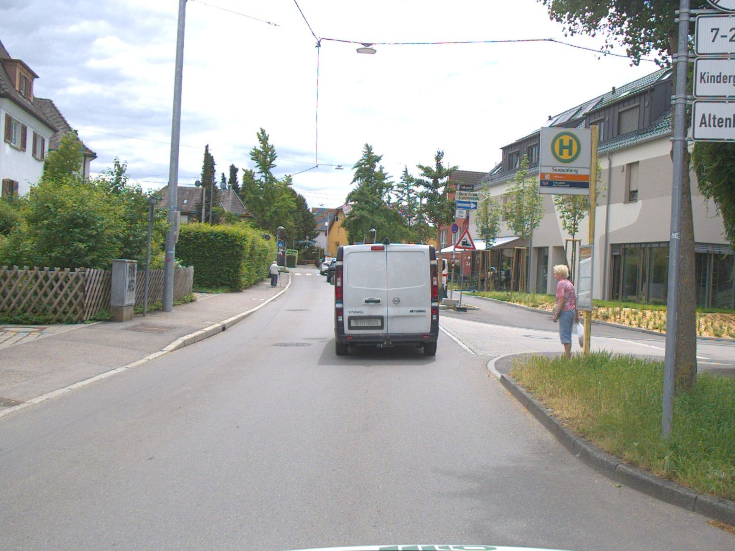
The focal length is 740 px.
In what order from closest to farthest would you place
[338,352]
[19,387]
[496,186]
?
[19,387]
[338,352]
[496,186]

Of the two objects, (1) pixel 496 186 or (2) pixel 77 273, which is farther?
(1) pixel 496 186

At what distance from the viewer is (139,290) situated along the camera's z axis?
19106 mm

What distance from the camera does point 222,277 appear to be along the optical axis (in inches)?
1293

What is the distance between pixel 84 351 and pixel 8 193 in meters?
27.0

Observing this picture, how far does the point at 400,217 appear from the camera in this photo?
7587 centimetres

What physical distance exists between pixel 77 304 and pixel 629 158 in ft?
85.9

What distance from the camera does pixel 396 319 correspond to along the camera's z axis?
40.9 ft

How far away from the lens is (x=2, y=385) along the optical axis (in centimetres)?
957

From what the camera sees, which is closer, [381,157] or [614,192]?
[614,192]

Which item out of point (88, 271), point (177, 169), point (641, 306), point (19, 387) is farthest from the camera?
point (641, 306)

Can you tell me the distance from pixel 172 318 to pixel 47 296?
3493 millimetres

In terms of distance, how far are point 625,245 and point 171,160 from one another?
21.9 metres

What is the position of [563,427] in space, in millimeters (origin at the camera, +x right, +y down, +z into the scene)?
(1853, 1367, 6946)

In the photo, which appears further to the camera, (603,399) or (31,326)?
(31,326)

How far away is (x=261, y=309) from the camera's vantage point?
26.2 meters

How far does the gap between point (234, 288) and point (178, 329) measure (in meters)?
16.7

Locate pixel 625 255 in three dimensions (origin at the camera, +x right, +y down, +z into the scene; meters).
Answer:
(12.03, -0.87, 34.10)

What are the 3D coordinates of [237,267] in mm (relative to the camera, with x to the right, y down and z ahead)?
(-5755, -328, 33125)

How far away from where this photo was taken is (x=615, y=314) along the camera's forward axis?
1038 inches

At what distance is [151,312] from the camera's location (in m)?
19.7

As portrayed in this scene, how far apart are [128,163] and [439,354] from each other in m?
10.5

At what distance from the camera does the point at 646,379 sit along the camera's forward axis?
7.91 metres
